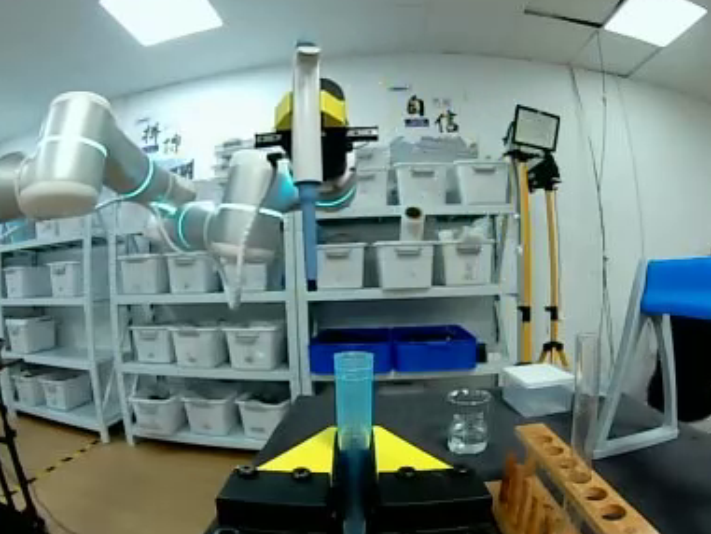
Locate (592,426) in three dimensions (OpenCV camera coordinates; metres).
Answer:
(0.185, 0.121, 0.248)

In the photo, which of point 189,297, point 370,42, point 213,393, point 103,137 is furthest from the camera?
point 370,42

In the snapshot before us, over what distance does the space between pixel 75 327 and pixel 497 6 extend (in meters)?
3.832

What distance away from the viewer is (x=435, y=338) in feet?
7.463

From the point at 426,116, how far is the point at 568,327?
5.669ft

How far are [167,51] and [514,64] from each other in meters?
2.503

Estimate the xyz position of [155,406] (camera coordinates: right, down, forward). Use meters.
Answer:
(-1.165, 0.793, 1.977)

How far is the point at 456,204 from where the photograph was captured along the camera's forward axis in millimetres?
2074

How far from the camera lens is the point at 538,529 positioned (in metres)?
0.261

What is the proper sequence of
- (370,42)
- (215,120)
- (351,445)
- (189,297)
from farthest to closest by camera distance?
(215,120), (370,42), (189,297), (351,445)

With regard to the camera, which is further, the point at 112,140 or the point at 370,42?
the point at 370,42

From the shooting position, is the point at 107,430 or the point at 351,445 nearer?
the point at 351,445

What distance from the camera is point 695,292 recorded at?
310 mm

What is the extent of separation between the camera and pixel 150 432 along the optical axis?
79.62 inches

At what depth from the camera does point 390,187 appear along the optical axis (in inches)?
84.72

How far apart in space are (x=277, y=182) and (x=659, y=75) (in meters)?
3.484

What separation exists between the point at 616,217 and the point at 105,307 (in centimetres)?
386.2

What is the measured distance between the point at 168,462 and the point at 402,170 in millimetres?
2100

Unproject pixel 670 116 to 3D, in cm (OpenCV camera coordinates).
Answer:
(269.0, -133.9, 238.6)

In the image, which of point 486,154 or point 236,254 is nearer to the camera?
point 236,254

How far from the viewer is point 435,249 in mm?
1997

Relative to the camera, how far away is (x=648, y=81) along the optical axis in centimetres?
239.6

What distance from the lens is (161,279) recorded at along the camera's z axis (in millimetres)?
2137
